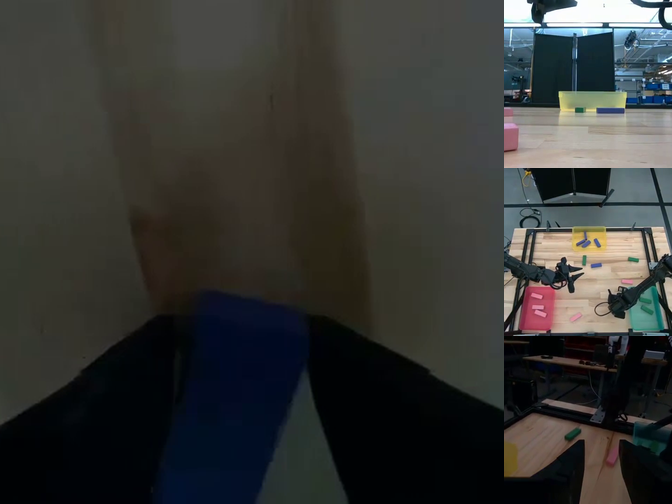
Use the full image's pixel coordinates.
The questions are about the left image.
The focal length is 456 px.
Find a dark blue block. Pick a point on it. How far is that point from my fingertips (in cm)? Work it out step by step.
Where the fingertips would meet: pixel (244, 331), depth ≈ 10.9 cm
Dark blue block: pixel (231, 385), depth ≈ 9.7 cm
Forward = object depth - fingertip depth = 9.7 - 10.9 = -1.2 cm
Right of the fingertips ≈ -0.4 cm
Down from the fingertips ≈ 1.0 cm
Straight-line distance = √(forward² + right² + down²) = √((-1.2)² + (-0.4)² + 1.0²) = 1.6 cm
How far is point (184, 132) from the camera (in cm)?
9.3
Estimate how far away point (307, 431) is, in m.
0.112
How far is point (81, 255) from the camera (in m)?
0.101
